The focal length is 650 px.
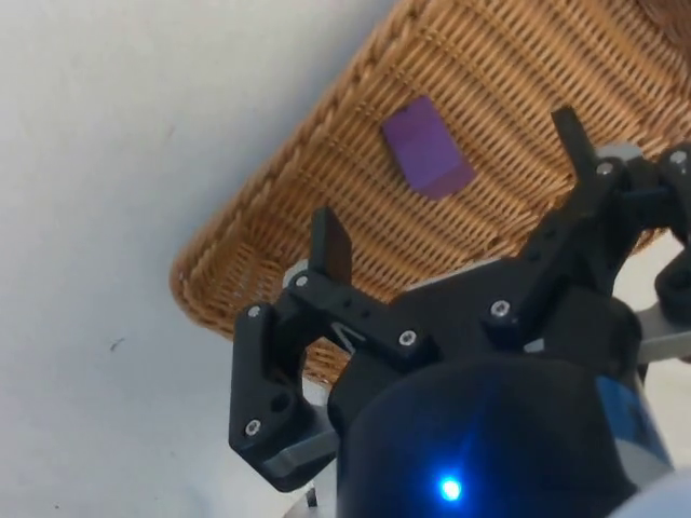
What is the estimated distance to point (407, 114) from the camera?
1.166ft

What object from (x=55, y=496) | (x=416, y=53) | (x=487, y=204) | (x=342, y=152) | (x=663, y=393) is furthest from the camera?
(x=55, y=496)

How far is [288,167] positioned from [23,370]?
11.61 inches

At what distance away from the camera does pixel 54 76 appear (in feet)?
1.153

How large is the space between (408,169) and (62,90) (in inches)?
7.53

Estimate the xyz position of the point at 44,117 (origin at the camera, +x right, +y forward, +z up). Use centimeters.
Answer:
(-16.7, 36.5, 8.5)

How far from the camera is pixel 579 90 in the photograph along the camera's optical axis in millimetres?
360

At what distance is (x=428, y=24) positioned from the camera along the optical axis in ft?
1.094

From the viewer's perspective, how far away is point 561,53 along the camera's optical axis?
347 mm

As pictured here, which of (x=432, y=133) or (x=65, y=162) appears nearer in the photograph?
(x=432, y=133)

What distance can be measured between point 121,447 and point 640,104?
0.453 metres

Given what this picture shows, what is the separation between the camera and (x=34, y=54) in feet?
1.128

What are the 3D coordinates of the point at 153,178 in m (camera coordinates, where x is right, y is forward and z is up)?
(-0.115, 0.390, 0.054)

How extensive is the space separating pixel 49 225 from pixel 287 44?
7.39 inches

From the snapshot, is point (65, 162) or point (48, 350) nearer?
point (65, 162)

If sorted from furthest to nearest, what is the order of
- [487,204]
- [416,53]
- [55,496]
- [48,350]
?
[55,496]
[48,350]
[487,204]
[416,53]

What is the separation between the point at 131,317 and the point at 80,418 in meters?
0.118

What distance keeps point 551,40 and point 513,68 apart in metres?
0.023

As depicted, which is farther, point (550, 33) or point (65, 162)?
point (65, 162)

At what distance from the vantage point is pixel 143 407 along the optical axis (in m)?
0.510

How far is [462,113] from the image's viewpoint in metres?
0.362

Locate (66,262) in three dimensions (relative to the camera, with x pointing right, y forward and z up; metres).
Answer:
(-0.181, 0.425, 0.005)

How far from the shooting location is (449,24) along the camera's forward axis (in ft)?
1.097
